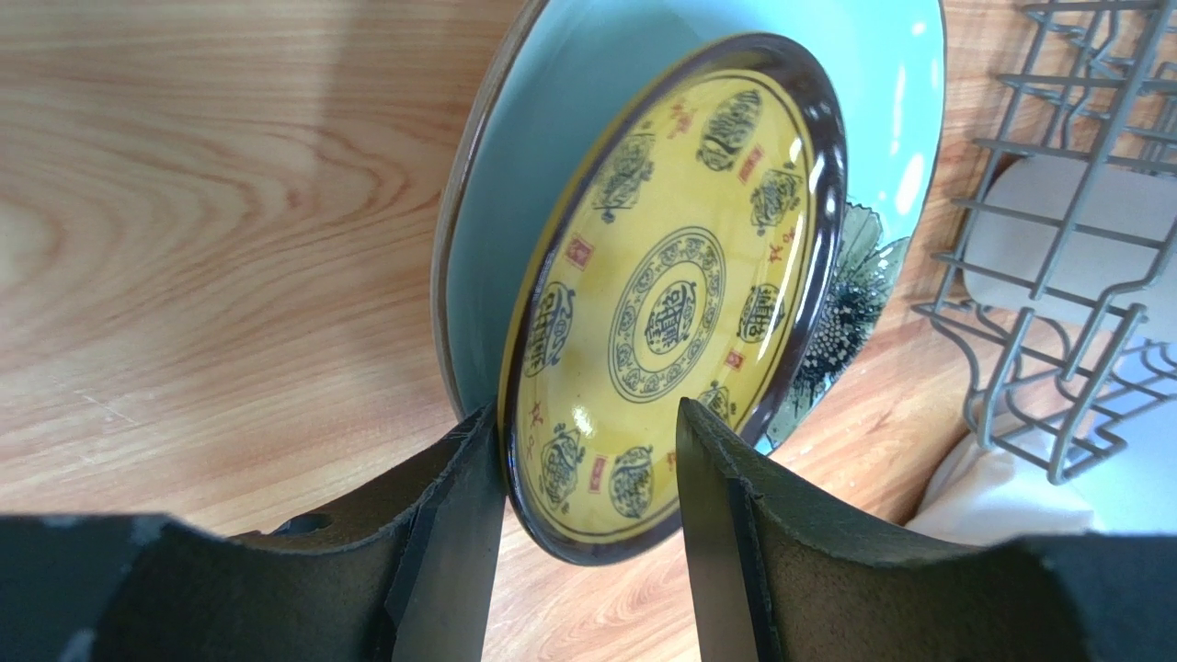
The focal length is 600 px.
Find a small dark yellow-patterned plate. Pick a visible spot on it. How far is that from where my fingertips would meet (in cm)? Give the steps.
Where the fingertips would meet: at (594, 413), depth ≈ 14.9 cm
Small dark yellow-patterned plate: at (668, 304), depth ≈ 18.2 cm
Forward = object depth - fingertip depth = 18.2 - 14.9 = 3.3 cm
Right of the fingertips ≈ 2.2 cm
Down from the fingertips ≈ -2.9 cm
Distance = sqrt(forward^2 + right^2 + down^2) = sqrt(3.3^2 + 2.2^2 + (-2.9)^2) = 4.9 cm
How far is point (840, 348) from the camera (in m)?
0.25
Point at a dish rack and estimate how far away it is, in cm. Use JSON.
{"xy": [1080, 28], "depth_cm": 30.9}
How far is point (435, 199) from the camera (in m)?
0.16
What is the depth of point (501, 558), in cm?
22.9
